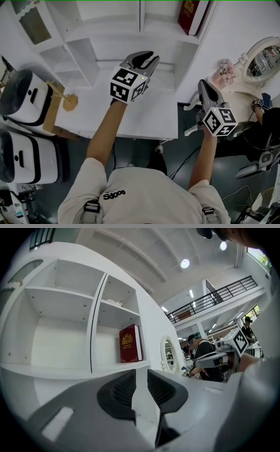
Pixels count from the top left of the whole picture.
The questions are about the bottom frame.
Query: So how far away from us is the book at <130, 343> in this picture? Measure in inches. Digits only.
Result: 15
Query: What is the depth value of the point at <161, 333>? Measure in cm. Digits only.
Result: 117
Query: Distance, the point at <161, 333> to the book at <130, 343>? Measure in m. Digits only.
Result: 0.92
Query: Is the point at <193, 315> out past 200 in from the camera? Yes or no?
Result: No.
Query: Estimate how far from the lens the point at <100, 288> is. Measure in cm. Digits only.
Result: 27
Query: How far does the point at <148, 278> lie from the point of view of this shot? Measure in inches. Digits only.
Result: 139
